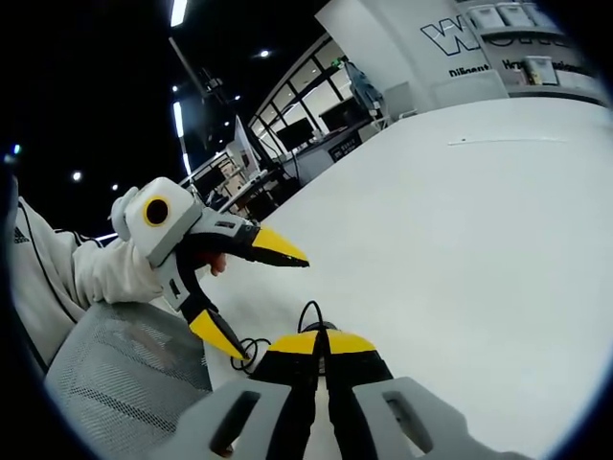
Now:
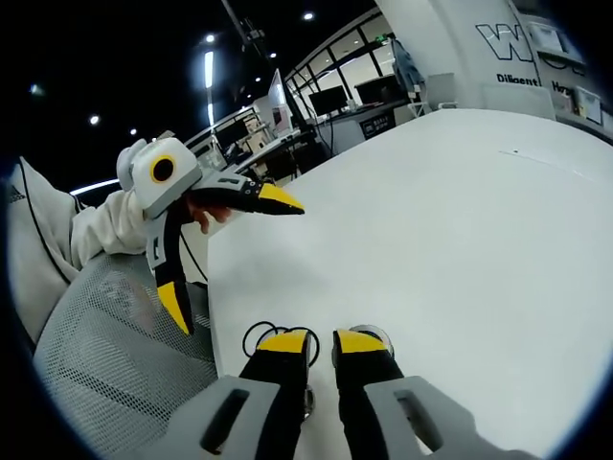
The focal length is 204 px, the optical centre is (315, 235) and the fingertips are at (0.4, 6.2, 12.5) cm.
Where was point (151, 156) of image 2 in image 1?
[143, 200]
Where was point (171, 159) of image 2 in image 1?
[164, 199]
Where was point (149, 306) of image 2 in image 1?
[155, 346]
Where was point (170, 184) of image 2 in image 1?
[168, 226]
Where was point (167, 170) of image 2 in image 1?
[161, 211]
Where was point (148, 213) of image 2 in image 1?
[152, 261]
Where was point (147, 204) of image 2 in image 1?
[148, 251]
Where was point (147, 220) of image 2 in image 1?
[153, 268]
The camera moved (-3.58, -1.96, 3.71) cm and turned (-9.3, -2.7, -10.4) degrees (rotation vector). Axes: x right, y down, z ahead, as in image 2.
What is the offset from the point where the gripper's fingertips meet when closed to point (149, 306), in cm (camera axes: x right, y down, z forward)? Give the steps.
Match in image 1: (155, 346)
Lens distortion: too large to triangulate
Depth ≈ 19.8 cm
Right of the camera ≈ -22.8 cm
Down from the camera ≈ 9.7 cm
Offset = (right, down, depth) - fingertips = (-22.8, 9.7, 19.8) - (0.4, 6.2, 12.5) = (-23.2, 3.5, 7.3) cm
If I closed now, would that point be between the fingertips? no
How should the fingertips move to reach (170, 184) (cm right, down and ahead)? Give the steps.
Match in image 1: (168, 226)
Lens distortion: too large to triangulate
Depth ≈ 16.4 cm
Right of the camera ≈ -14.8 cm
Down from the camera ≈ -5.2 cm
Offset = (right, down, depth) - fingertips = (-14.8, -5.2, 16.4) - (0.4, 6.2, 12.5) = (-15.2, -11.4, 3.9) cm
If I closed now, would that point be between the fingertips? no
